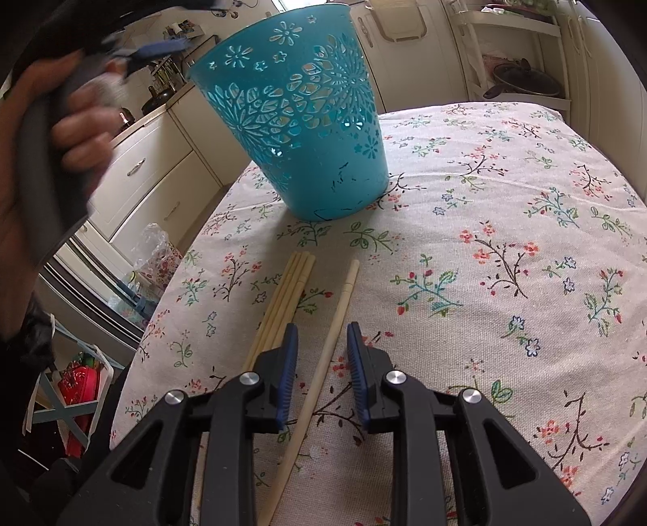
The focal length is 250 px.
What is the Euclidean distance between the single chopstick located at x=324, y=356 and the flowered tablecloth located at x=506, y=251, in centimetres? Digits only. 12.5
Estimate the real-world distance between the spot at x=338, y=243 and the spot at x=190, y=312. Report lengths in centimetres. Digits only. 14.2
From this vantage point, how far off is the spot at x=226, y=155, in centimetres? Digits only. 128.7
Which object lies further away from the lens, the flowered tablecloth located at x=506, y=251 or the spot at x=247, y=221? spot at x=247, y=221
